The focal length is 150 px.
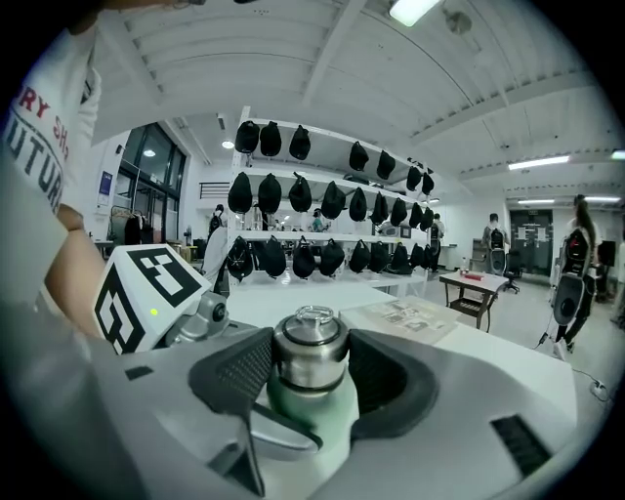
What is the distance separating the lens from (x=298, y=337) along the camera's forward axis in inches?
3.72

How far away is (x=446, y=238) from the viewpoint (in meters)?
3.752

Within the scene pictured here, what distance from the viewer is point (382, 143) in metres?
1.851

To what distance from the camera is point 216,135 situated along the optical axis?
3709 mm

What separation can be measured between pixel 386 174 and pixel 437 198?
4.598 meters

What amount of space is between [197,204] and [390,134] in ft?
23.646

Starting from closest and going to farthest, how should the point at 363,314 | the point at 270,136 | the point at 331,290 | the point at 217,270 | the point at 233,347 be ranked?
1. the point at 233,347
2. the point at 363,314
3. the point at 331,290
4. the point at 270,136
5. the point at 217,270

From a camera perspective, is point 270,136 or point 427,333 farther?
point 270,136

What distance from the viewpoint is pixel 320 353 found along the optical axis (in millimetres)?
89

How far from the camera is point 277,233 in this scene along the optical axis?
93.1cm

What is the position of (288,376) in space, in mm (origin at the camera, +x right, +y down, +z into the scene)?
(-19, 94, 94)

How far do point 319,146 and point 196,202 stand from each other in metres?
6.677

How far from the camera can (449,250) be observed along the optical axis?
11.841 ft

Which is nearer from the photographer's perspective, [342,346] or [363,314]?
[342,346]

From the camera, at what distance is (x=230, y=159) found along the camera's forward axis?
214.90 inches

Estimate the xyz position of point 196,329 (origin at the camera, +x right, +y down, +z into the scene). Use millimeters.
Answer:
(-83, 54, 83)

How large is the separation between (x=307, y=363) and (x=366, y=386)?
0.045m
